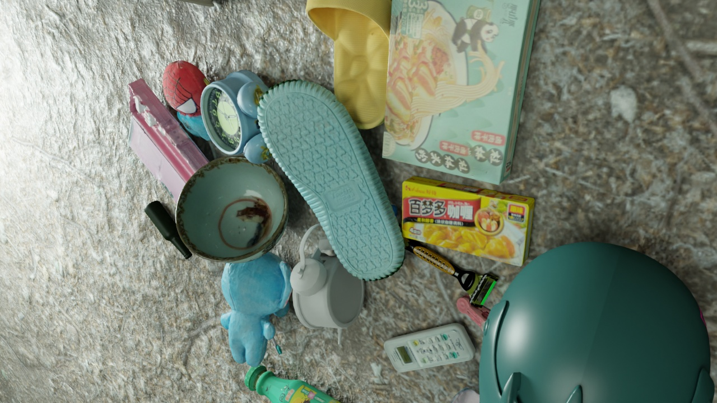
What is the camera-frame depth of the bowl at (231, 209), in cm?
75.5
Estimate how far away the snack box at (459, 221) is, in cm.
59.6
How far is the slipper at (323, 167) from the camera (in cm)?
64.6
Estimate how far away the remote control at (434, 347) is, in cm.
68.9
